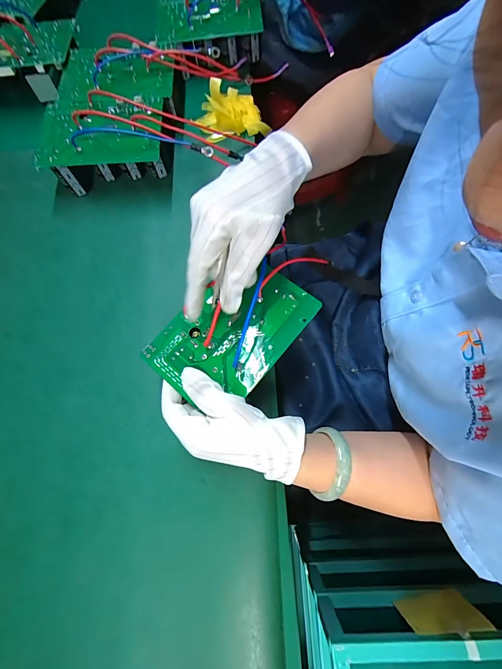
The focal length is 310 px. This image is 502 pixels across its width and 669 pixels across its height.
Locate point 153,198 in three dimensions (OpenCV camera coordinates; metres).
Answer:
(-0.137, -0.192, 0.441)

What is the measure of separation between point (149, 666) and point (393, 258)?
0.462 meters

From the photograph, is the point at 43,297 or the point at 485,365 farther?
the point at 43,297

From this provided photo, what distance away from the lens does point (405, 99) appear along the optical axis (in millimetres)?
302

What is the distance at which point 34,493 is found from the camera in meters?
0.333

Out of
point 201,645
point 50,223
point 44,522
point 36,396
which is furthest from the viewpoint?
point 50,223

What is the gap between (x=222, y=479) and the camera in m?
0.326

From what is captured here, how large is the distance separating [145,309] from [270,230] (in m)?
0.208

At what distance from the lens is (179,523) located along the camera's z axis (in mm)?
318

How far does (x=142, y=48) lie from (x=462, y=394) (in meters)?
0.561

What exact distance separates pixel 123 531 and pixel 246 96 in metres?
0.598

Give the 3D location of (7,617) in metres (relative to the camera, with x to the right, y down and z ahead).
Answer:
(-0.235, 0.273, 0.302)

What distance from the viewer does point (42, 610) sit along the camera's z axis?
30.2cm

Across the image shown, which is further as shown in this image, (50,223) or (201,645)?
(50,223)

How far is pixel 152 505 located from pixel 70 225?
36.9 cm

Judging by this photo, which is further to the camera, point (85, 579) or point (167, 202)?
point (167, 202)

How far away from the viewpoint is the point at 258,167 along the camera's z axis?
0.246 m

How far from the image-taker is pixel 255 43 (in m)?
0.489

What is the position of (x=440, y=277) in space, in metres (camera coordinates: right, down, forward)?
(0.167, -0.051, 0.276)

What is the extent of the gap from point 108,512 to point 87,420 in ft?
0.324

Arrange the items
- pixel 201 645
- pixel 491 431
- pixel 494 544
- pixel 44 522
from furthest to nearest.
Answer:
pixel 44 522 > pixel 201 645 > pixel 494 544 > pixel 491 431

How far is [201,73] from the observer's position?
1.489 feet

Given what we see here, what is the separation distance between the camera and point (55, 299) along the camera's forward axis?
15.50 inches
